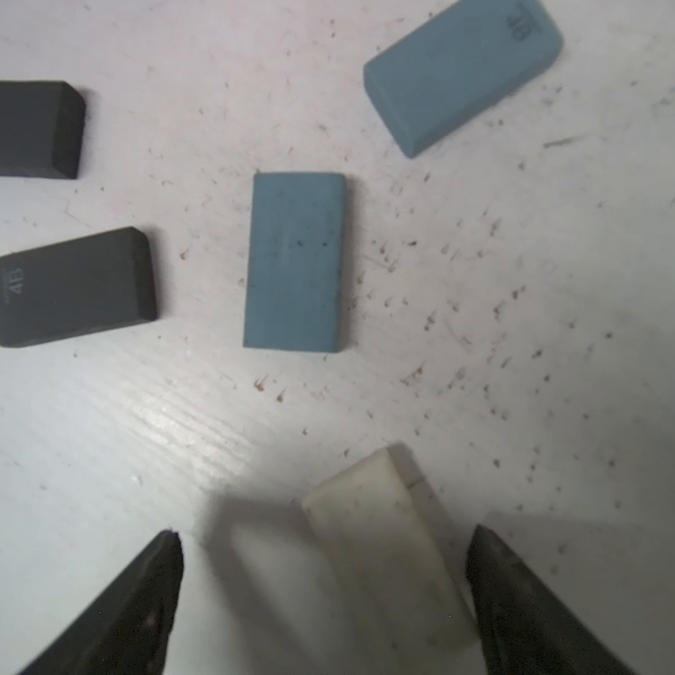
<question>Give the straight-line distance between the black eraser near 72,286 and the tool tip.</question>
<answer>9.5 cm</answer>
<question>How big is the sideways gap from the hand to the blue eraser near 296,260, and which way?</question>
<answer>0.7 cm left</answer>
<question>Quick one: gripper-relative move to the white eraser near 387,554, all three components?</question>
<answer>1.6 cm right, 0.1 cm down, 0.0 cm back</answer>
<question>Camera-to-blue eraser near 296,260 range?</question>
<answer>9.8 cm</answer>
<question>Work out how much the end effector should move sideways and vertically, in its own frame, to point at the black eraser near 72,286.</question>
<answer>7.0 cm left, 5.2 cm up</answer>
